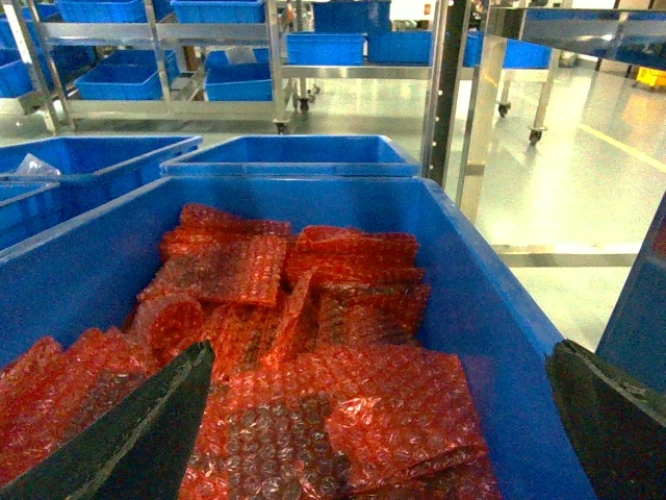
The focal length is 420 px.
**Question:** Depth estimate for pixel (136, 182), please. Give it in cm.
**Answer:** Approximately 66.8 centimeters.

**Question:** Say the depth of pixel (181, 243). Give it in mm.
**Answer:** Roughly 490 millimeters from the viewpoint.

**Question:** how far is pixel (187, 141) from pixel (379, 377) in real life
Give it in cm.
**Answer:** Approximately 80.3 centimeters.

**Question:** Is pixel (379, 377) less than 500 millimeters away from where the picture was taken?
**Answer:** Yep

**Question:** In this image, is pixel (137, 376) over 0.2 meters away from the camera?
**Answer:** Yep

